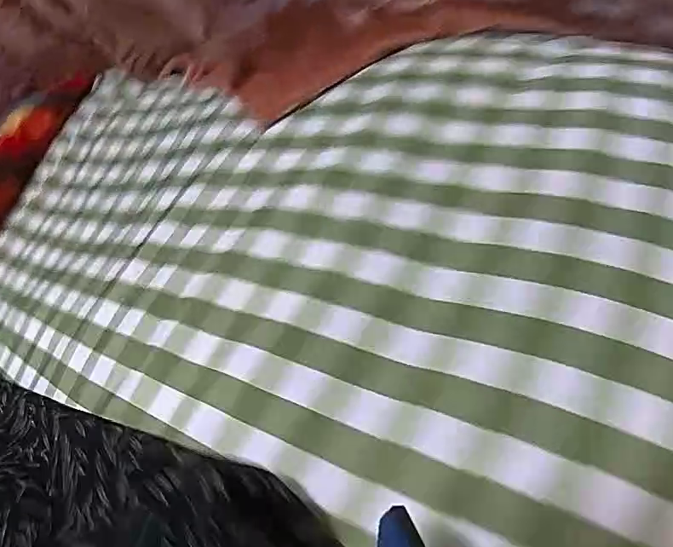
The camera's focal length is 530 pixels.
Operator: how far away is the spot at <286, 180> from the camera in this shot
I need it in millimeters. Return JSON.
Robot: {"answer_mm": 263}
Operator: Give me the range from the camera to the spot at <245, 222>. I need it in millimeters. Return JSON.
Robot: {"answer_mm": 256}
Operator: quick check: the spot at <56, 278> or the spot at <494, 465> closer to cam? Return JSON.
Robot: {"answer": "spot at <494, 465>"}
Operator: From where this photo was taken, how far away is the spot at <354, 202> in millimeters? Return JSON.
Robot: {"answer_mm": 231}
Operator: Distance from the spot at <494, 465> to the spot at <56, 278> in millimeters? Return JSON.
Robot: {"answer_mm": 316}
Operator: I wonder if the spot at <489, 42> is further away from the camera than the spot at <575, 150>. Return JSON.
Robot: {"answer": true}
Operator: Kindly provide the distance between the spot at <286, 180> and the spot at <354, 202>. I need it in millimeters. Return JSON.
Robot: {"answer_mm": 48}
